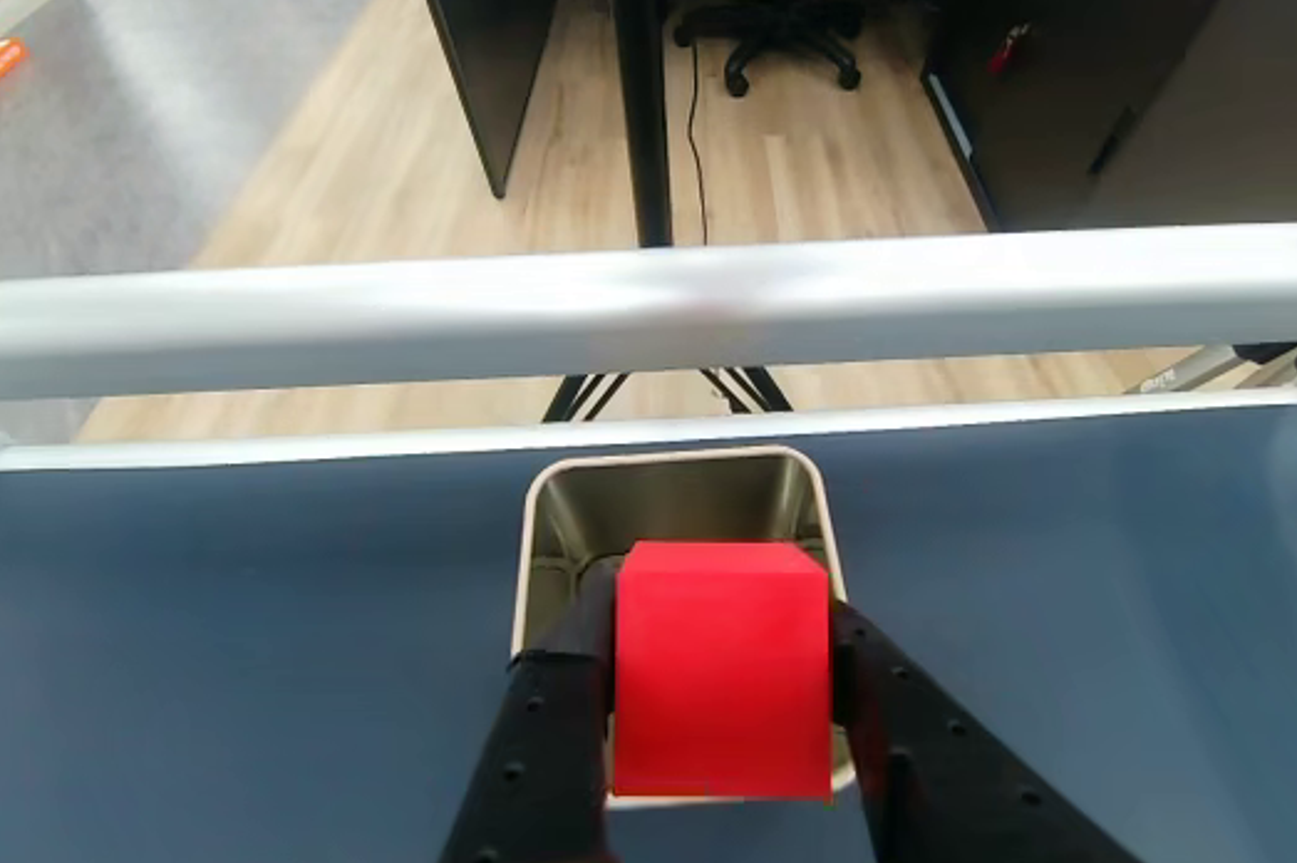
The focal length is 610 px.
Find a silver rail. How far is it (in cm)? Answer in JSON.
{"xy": [658, 301], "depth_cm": 20.8}
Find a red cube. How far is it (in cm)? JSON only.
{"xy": [717, 668], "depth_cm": 11.1}
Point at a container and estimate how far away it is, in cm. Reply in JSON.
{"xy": [683, 489], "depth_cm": 18.6}
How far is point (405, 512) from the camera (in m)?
0.260
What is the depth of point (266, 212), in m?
1.693
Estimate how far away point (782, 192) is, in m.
1.634
